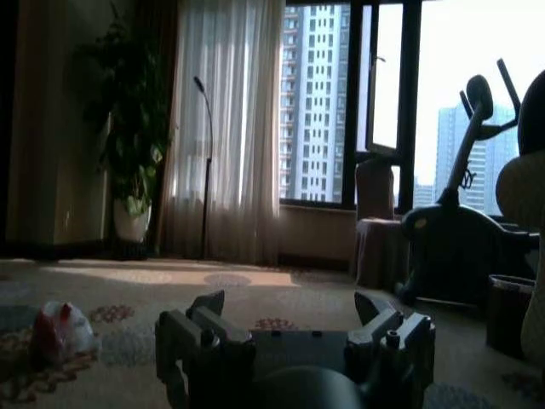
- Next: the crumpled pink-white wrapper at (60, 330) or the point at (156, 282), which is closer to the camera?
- the crumpled pink-white wrapper at (60, 330)
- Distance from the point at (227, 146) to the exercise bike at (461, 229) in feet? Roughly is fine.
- 7ft
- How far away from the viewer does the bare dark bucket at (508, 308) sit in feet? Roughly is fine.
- 4ft
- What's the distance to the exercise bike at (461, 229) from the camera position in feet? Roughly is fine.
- 6ft
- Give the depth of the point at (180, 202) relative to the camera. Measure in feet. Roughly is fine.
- 10ft
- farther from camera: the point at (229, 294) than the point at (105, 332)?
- yes
